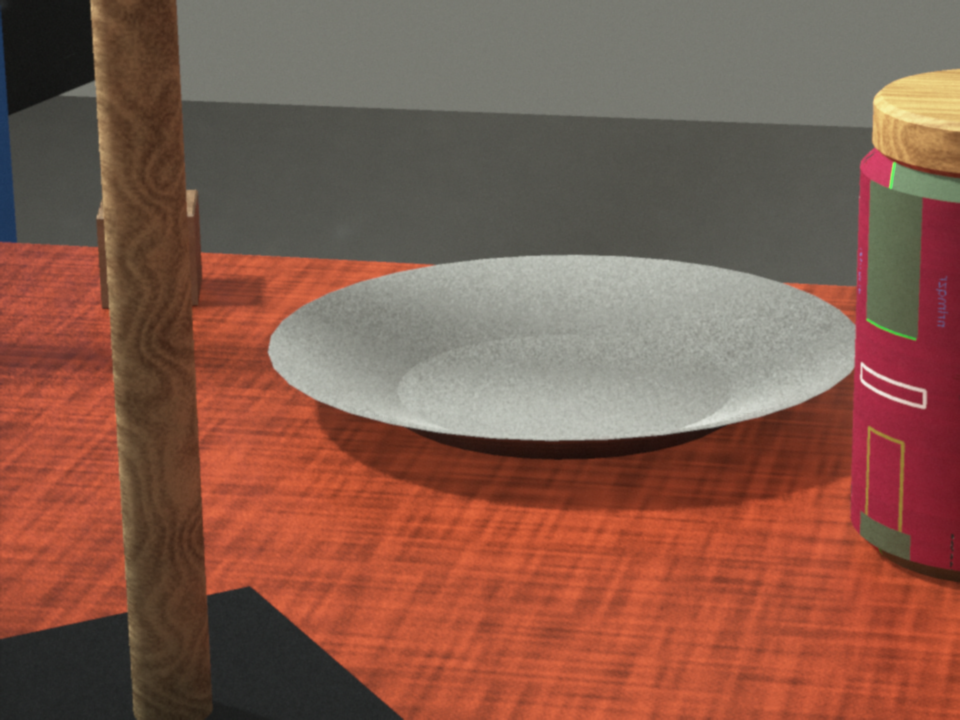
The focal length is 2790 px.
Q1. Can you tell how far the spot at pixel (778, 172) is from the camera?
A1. 483 cm

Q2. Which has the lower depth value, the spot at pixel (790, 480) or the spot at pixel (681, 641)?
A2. the spot at pixel (681, 641)

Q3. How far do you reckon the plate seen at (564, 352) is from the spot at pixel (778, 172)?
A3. 394 cm

